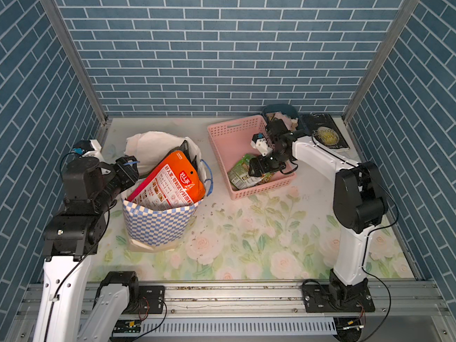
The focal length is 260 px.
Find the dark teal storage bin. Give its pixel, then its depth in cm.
(287, 108), 120.3 cm
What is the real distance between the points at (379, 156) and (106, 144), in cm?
115.4
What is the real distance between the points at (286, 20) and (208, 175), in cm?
61.9
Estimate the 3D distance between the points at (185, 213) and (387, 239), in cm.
71.2
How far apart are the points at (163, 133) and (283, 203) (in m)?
0.512
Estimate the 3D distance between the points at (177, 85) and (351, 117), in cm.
85.2
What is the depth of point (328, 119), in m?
1.216
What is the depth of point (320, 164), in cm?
62.1
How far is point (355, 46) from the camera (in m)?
1.001
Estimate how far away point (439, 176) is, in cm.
76.0
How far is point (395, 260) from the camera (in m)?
0.831
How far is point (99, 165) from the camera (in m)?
0.487
